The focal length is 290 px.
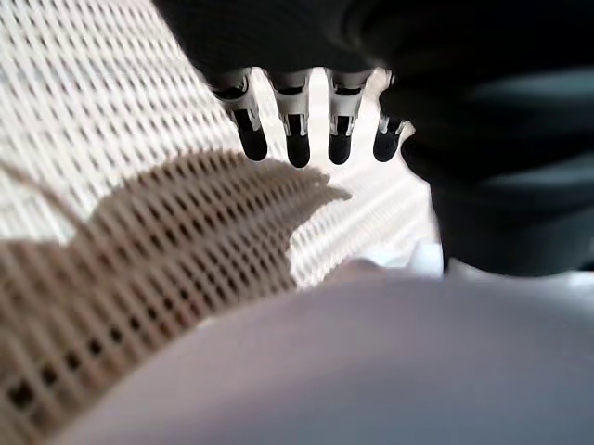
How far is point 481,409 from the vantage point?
9.0 cm

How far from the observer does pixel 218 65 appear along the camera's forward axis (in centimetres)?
8.1

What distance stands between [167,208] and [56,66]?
0.270 ft

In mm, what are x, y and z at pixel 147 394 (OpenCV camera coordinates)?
(-56, 55, 104)

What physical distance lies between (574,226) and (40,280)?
16.3 cm

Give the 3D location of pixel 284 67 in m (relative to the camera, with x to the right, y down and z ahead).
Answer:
(-0.006, -0.051, 0.086)

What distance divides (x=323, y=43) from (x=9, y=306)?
5.02 inches

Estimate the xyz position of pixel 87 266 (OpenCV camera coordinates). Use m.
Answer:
(-0.083, 0.010, 0.113)

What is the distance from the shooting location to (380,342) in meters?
0.12

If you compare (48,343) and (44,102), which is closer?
(48,343)

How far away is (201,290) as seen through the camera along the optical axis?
0.431 feet

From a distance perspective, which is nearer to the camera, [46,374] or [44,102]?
[46,374]

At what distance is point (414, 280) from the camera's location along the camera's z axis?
4.90 inches

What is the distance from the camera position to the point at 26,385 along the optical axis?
9.1 centimetres

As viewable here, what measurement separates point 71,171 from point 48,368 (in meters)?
0.08

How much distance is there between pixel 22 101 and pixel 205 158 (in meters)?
0.08

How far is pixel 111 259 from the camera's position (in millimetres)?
118

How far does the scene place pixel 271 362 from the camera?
11.7cm

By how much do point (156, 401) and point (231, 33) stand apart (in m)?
0.12

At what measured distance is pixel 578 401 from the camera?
0.10m

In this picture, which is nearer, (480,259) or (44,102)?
(480,259)
